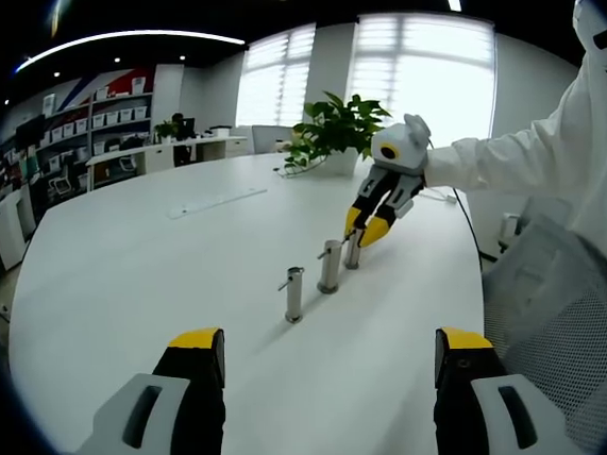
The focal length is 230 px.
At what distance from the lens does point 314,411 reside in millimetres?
133

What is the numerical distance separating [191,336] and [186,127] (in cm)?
378.0

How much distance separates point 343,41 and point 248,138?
2.007 metres

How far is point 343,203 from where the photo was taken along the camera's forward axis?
58.9cm

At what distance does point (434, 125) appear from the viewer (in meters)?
1.907

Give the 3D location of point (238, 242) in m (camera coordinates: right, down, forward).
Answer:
(-0.108, 0.025, 0.363)

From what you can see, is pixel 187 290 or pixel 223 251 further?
pixel 223 251

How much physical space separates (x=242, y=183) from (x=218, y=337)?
2.118 ft

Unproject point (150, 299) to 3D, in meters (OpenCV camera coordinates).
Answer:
(-0.191, 0.085, 0.221)

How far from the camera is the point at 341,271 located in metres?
0.312

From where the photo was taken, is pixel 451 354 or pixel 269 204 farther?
pixel 269 204

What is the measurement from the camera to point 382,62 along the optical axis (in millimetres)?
2004

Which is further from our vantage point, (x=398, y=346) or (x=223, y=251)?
(x=223, y=251)

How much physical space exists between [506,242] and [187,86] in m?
6.109

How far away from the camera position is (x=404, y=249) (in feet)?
1.255

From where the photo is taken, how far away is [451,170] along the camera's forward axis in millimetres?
292

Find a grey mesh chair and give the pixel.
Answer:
(567, 315)

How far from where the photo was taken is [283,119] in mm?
3162
